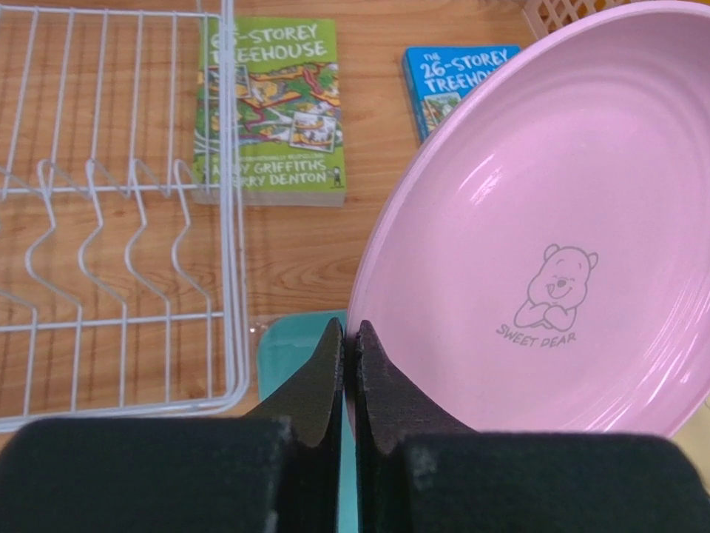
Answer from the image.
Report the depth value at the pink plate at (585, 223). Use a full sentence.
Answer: Along the camera's viewing axis, the pink plate at (585, 223) is 17.5 centimeters out.
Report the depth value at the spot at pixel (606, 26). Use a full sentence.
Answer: Along the camera's viewing axis, the spot at pixel (606, 26) is 12.8 centimeters out.
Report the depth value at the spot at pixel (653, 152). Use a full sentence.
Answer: Along the camera's viewing axis, the spot at pixel (653, 152) is 17.2 centimeters out.
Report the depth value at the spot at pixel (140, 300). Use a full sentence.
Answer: Along the camera's viewing axis, the spot at pixel (140, 300) is 37.8 centimeters out.
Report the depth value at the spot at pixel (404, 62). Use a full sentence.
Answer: Along the camera's viewing axis, the spot at pixel (404, 62) is 50.8 centimeters out.
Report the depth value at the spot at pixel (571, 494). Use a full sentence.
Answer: Along the camera's viewing axis, the spot at pixel (571, 494) is 3.1 centimeters out.
